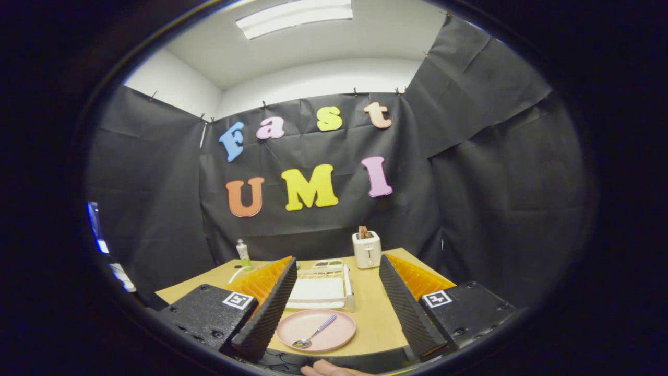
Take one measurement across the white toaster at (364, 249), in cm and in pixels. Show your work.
Physical span ~ 12.5 cm
Endpoints: (353, 251), (381, 247)
Span in the image = sqrt((381 - 353)**2 + (251 - 247)**2) = 28 px
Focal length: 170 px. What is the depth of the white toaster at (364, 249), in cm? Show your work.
Depth = focal length * physical span / span in the image = 170 * 12.5 / 28 = 75.9 cm
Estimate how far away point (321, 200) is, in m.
1.07
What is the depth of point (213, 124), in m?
1.09
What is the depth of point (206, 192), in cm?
98.3
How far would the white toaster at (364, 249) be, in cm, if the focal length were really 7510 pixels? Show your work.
Depth = focal length * physical span / span in the image = 7510 * 12.5 / 28 = 3352.7 cm
